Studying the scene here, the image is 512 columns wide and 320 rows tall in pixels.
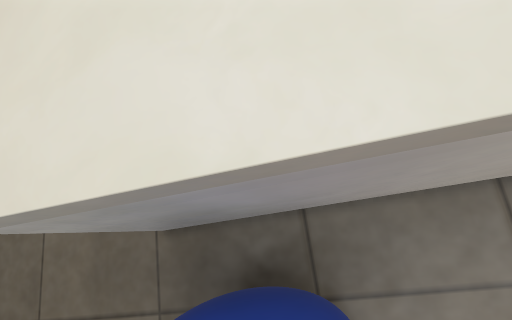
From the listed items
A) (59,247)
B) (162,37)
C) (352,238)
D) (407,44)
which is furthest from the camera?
(59,247)

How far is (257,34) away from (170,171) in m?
0.130

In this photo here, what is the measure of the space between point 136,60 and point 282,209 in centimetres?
75.8

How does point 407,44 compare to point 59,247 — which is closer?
point 407,44

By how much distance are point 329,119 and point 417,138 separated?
0.060 metres

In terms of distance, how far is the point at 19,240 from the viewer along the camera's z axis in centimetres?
136.3

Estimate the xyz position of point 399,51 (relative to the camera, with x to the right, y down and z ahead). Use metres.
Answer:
(0.098, -0.074, 0.196)

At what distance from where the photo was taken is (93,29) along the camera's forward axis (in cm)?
28.7

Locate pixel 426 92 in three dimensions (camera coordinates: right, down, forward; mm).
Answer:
(110, -44, 186)

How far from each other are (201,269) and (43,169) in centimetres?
91.2

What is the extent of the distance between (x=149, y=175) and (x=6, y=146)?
17.3 centimetres

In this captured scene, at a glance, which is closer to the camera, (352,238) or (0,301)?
(352,238)

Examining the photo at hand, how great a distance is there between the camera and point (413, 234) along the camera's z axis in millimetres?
913

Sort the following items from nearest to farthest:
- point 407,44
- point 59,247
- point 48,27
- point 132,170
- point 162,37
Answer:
point 407,44 → point 132,170 → point 162,37 → point 48,27 → point 59,247

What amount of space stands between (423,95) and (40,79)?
34.7 centimetres

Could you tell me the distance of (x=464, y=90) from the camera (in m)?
0.180

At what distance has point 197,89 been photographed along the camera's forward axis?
0.775 feet

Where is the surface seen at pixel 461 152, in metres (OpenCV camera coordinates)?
(0.299, -0.011, 0.418)

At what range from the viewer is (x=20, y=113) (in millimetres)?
290

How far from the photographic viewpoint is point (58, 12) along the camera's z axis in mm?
308

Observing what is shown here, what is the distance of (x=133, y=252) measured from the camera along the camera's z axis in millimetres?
1179

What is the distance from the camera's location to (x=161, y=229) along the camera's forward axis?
1090 millimetres

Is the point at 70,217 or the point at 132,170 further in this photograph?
the point at 70,217
